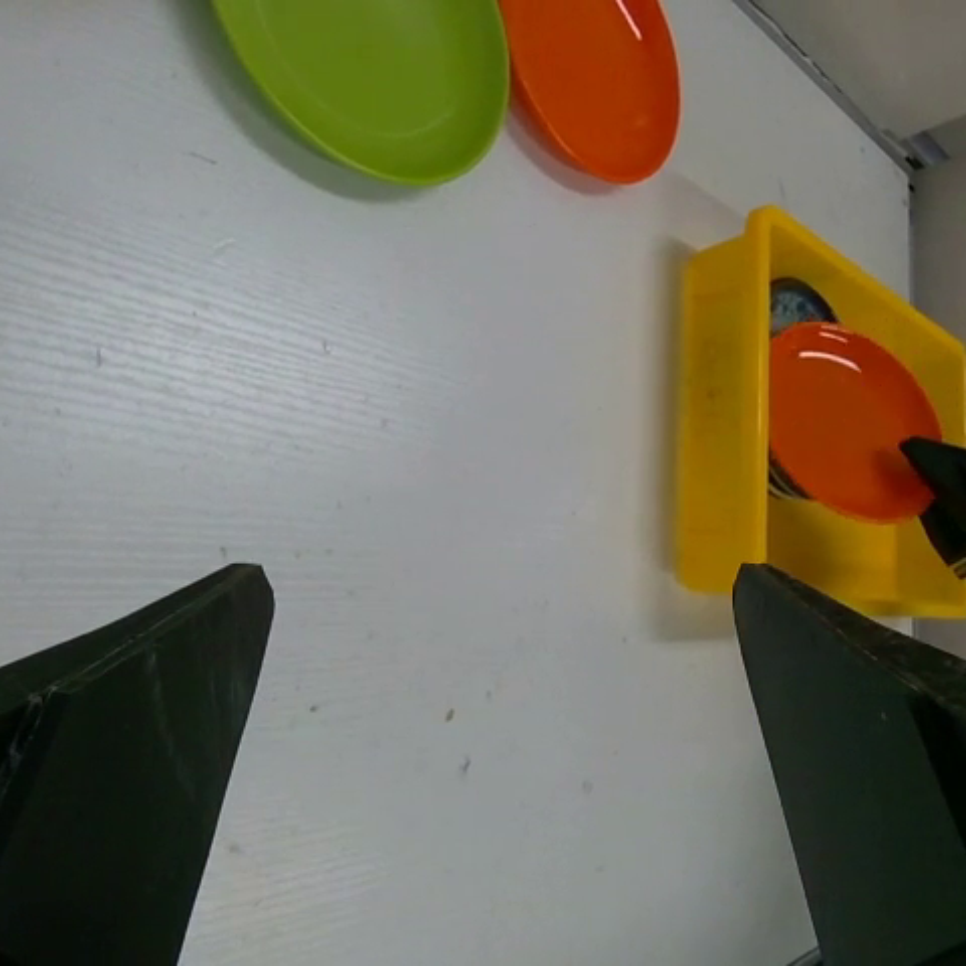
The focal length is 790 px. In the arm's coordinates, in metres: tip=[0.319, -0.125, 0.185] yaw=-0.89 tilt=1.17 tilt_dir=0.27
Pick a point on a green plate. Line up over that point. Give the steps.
Green plate: pixel (395, 85)
Going straight down, the gripper lands at: (168, 583)
Error right in the picture ≈ 0.082 m
Error up in the picture ≈ 0.218 m
Picture right, in the arm's axes = (cos(yaw), sin(yaw)) = (cos(-0.89), sin(-0.89)) = (0.629, -0.777)
Picture up, in the arm's axes = (-sin(yaw), cos(yaw)) = (0.777, 0.629)
Move = error right × picture right + error up × picture up = 0.082 × (0.629, -0.777) + 0.218 × (0.777, 0.629) = (0.221, 0.073) m
Target = tip + move = (0.319, -0.125) + (0.221, 0.073) = (0.540, -0.052) m
Distance to move = √(0.221² + 0.073²) = 0.233 m
Lined up before the move (within 0.02 m)? 0.233 ≥ 0.02, so no
